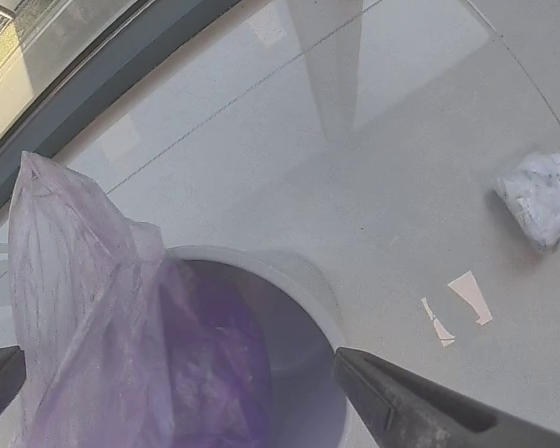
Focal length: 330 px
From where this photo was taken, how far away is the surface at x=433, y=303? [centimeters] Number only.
43
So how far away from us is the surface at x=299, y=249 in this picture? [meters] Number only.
0.46
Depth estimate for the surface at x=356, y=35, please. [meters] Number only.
0.44
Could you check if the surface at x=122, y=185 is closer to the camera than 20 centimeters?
nope
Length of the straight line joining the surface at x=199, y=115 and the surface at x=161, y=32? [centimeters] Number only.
14
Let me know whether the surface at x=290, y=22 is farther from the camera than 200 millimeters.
yep
